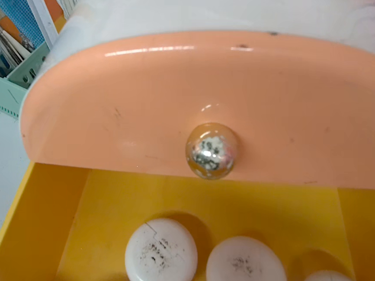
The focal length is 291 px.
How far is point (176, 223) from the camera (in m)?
0.21
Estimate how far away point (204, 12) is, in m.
0.11
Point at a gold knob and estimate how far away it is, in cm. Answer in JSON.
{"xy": [211, 150], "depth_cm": 12.3}
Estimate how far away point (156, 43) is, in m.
0.11
